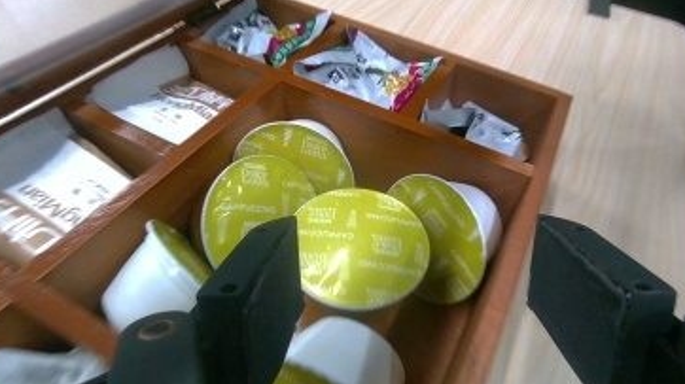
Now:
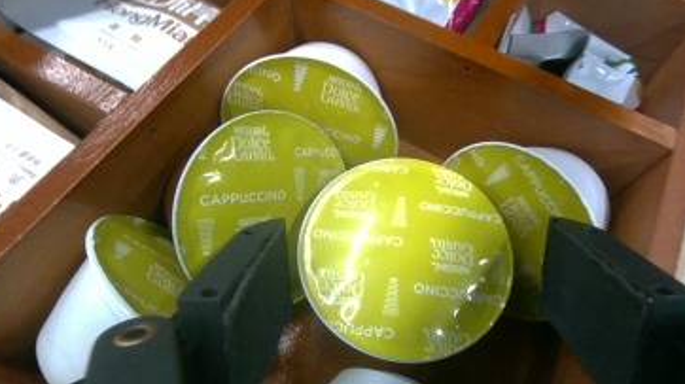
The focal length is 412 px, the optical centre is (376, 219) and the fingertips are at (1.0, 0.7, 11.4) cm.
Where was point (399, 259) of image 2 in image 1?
[350, 246]
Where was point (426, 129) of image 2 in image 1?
[373, 173]
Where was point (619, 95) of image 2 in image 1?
[509, 151]
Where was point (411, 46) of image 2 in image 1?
[362, 119]
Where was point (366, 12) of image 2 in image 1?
[331, 99]
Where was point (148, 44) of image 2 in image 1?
[185, 120]
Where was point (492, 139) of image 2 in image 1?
[415, 173]
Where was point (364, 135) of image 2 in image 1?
[330, 176]
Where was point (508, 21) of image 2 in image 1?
[424, 104]
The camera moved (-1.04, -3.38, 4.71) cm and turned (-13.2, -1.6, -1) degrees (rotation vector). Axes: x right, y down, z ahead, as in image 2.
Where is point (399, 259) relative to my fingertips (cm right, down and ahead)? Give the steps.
Match in image 1: (350, 246)
Lens distortion: small
Without the rotation = (350, 246) rotated by (13.2, 1.6, 1) degrees = (362, 150)
Disparity in y = 150 - 259 = -109 px
Pixels from centre = 150 - 219 = -69 px
Depth = (focal length × move down - pixels from centre × move ahead) / disparity = (412 × (-3.38) - (-69) × 4.71) / (-109) = (-1392.56 - (-324.99)) / (-109) = -1067.57 / (-109) = 9.8 cm
Right of the camera = (x - centre x) × depth / focal length = (399 - 376) × 9.8 / 412 = 0.5 cm
Down from the camera = (y - centre y) × depth / focal length = (259 - 219) × 9.8 / 412 = 1.0 cm
From the fingertips = (right, down, depth) - fingertips = (0.5, 1.0, 9.8) - (1.0, 0.7, 11.4) = (-0.5, 0.3, -1.6) cm
If I closed now, would that point be between the fingertips? yes
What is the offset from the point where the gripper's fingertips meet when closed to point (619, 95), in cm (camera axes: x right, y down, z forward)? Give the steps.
Match in image 1: (509, 151)
Lens distortion: small
Without the rotation = (509, 151) rotated by (13.2, 1.6, 1) degrees = (534, 49)
Disparity in x = 534 - 619 = -85 px
Pixels from centre = 534 - 376 = 158 px
Depth = (focal length × move right - pixels from centre × move ahead) / disparity = (412 × (-1.04) - 158 × 4.71) / (-85) = (-428.48 - 744.18) / (-85) = -1172.66 / (-85) = 13.8 cm
Right of the camera = (x - centre x) × depth / focal length = (619 - 376) × 13.8 / 412 = 8.1 cm
Down from the camera = (y - centre y) × depth / focal length = (95 - 219) × 13.8 / 412 = -4.2 cm
From the fingertips = (right, down, depth) - fingertips = (8.1, -4.2, 13.8) - (1.0, 0.7, 11.4) = (7.1, -4.9, 2.4) cm
If I closed now, would that point be between the fingertips? no
